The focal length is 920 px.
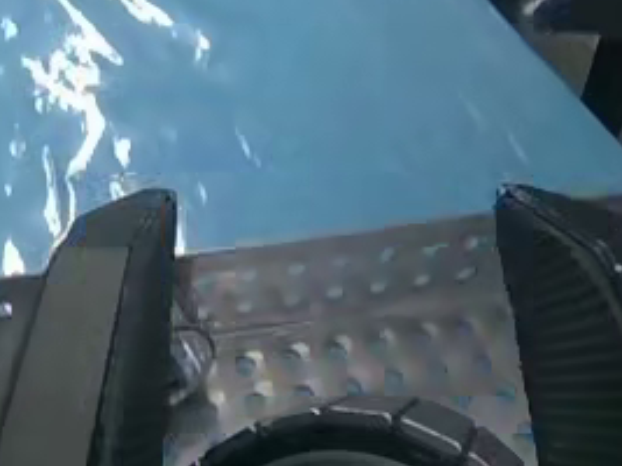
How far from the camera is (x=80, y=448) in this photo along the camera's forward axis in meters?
0.064

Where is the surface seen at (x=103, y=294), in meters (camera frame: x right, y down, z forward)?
(-0.018, 0.005, 0.078)

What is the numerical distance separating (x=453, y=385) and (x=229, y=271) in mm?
76

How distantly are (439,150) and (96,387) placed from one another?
317 mm

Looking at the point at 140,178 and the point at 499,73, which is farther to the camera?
the point at 499,73

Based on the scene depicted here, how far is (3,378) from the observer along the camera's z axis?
2.75 inches

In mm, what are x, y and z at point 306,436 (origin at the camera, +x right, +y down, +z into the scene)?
(-1, 18, 83)

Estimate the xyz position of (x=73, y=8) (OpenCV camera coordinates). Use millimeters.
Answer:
(-119, -113, 442)

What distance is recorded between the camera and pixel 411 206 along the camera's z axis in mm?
346

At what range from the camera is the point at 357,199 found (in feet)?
1.142

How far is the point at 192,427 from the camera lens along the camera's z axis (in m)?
0.269

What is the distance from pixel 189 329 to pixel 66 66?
0.176m

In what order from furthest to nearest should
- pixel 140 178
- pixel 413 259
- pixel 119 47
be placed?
pixel 119 47 → pixel 140 178 → pixel 413 259

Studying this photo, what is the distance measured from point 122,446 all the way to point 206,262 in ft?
0.702

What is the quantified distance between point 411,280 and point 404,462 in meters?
0.219

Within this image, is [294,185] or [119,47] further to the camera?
[119,47]

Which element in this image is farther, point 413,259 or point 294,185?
point 294,185

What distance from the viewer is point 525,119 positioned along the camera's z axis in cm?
39.6

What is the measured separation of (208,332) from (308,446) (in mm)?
211

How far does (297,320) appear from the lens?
299 millimetres

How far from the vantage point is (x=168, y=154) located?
0.360m

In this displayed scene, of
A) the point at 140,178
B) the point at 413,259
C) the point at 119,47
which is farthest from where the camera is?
the point at 119,47

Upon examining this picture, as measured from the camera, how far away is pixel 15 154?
1.161 ft
